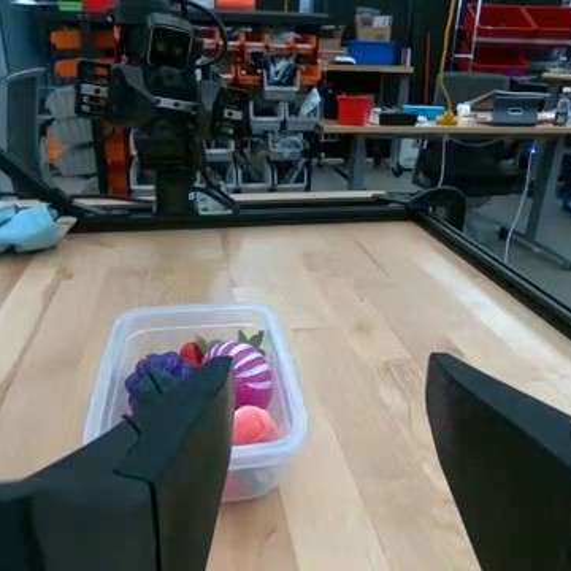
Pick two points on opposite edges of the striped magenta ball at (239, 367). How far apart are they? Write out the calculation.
Actual span ≈ 5.3 cm
Endpoints: (221, 342), (267, 405)
Apparent span = √((267 - 221)² + (405 - 342)²) = 78 px
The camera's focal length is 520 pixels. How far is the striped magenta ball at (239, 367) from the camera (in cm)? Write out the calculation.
Distance from the camera = focal length × actual span / apparent span = 520 × 5.3 / 78 = 35.3 cm
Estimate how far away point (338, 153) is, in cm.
393.6
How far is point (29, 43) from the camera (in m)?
4.60
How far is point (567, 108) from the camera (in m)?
2.78
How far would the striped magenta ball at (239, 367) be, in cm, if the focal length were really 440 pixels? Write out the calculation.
Distance from the camera = focal length × actual span / apparent span = 440 × 5.3 / 78 = 29.9 cm
